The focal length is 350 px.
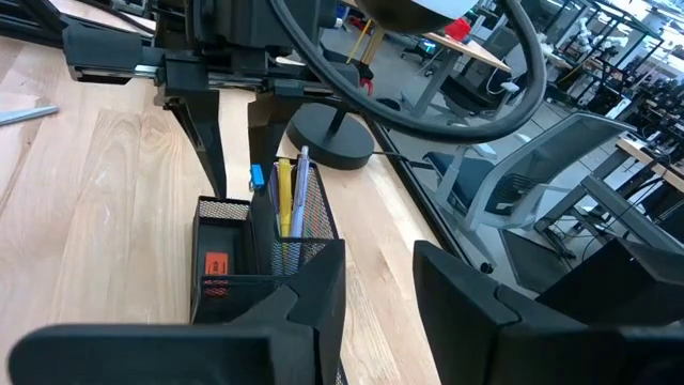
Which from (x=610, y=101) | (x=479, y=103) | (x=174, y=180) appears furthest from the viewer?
(x=610, y=101)

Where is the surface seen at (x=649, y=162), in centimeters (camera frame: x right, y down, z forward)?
(173.4, -17.9, 193.1)

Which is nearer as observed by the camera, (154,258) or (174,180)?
(154,258)

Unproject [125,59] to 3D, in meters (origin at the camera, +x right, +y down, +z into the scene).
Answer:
(-0.116, -0.071, 0.181)

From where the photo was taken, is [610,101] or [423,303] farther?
[610,101]

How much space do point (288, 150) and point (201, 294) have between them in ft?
0.933

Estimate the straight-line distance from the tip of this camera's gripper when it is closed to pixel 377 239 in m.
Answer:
0.355

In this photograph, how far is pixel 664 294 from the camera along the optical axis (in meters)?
1.446

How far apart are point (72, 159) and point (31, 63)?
186mm

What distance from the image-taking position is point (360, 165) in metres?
0.556

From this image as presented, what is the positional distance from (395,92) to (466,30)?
39.07 inches

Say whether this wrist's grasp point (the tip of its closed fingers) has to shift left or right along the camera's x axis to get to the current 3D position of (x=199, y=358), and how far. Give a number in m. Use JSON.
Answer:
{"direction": "left", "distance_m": 0.025}

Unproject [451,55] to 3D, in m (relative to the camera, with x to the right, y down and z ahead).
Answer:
(0.899, -1.155, 2.855)

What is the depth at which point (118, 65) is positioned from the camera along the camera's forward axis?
179 mm

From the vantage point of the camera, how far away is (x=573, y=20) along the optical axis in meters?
4.591

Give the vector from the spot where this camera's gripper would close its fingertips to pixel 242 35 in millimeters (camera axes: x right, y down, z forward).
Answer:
(-69, -109, 88)

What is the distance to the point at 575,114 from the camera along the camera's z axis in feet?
3.965

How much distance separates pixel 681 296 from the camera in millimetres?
1484

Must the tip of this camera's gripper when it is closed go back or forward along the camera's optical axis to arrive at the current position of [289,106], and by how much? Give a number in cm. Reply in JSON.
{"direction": "forward", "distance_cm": 13.0}

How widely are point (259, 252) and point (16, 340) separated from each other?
17.2 cm

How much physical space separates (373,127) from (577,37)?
538.5 cm

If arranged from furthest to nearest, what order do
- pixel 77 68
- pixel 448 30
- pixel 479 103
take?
pixel 479 103
pixel 448 30
pixel 77 68

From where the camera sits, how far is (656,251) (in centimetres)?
161.6

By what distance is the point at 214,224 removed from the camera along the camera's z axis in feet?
1.205

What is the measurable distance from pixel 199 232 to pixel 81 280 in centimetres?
10.3

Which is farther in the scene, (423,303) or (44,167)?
(44,167)

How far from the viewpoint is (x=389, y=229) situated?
0.484m
